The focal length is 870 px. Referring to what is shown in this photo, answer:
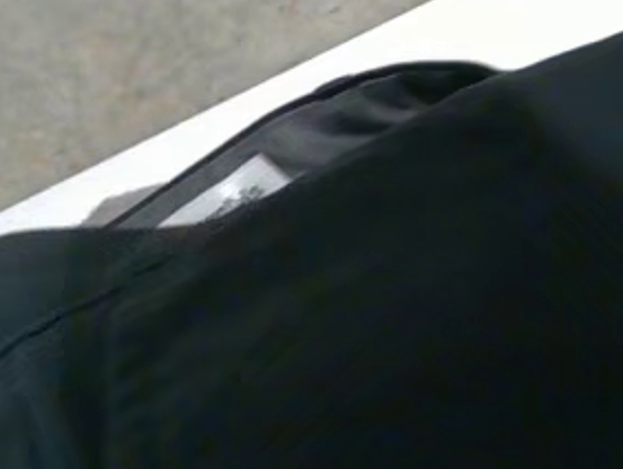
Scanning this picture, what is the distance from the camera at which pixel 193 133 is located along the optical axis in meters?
0.581

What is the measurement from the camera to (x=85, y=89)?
583 millimetres

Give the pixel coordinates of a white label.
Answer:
(217, 197)

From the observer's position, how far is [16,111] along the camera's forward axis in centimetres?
57.8

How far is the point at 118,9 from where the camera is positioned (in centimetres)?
56.8

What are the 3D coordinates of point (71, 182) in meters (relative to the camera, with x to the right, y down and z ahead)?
(-0.159, -0.036, 0.594)

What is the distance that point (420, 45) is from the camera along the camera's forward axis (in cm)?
54.4

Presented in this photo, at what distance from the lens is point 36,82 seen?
1.884 ft

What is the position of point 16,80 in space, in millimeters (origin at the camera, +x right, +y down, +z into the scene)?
(-190, -100, 571)

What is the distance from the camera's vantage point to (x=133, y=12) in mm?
571

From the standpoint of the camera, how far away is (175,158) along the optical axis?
22.01 inches
